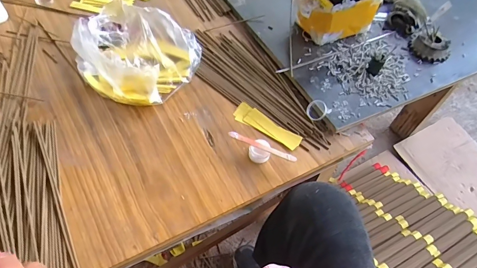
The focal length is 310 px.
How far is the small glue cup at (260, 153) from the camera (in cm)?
53.4
